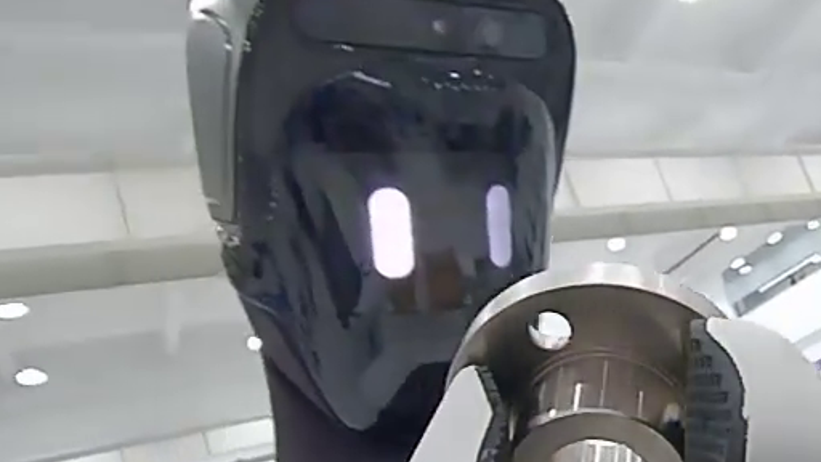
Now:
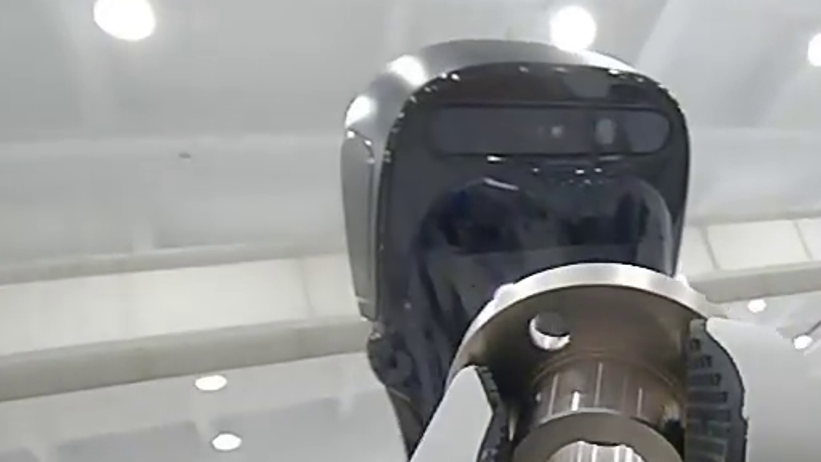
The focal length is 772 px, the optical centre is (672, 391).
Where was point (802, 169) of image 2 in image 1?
[665, 107]
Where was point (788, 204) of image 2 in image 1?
[650, 142]
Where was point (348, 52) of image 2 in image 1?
out of view
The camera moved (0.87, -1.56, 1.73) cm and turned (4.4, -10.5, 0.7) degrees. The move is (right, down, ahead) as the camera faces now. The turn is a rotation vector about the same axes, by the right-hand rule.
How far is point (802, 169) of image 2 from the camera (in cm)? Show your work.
Same point in image 1: (665, 107)
Lens distortion: small
With the camera's turn undone = (665, 107) rotated by (-4.4, 10.5, -0.7) degrees = (803, 168)
Disparity in x = 803 - 802 = 1 px, too small to triangulate
Depth by eye: about 556.1 cm
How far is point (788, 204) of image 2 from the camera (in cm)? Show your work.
Same point in image 1: (650, 142)
Lens distortion: small
With the camera's turn undone = (650, 142) rotated by (-4.4, 10.5, -0.7) degrees = (789, 203)
Disparity in x = 789 - 788 = 1 px, too small to triangulate
Depth by eye: about 592.5 cm
